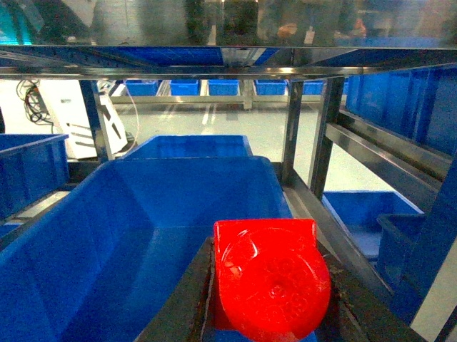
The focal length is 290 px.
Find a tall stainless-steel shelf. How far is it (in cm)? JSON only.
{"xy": [328, 132], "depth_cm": 93.5}
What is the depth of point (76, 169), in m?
1.10
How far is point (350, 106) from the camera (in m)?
0.94
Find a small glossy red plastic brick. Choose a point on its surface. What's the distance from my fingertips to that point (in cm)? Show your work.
Where the fingertips would meet: pixel (257, 243), depth ≈ 10.1 cm
Small glossy red plastic brick: pixel (268, 281), depth ≈ 7.0 cm
Forward = object depth − fingertip depth = 7.0 − 10.1 = -3.1 cm
Right of the fingertips ≈ 0.0 cm
Down from the fingertips ≈ 0.2 cm
Straight-line distance = √(forward² + right² + down²) = √((-3.1)² + 0.0² + 0.2²) = 3.1 cm
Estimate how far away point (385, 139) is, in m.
0.67
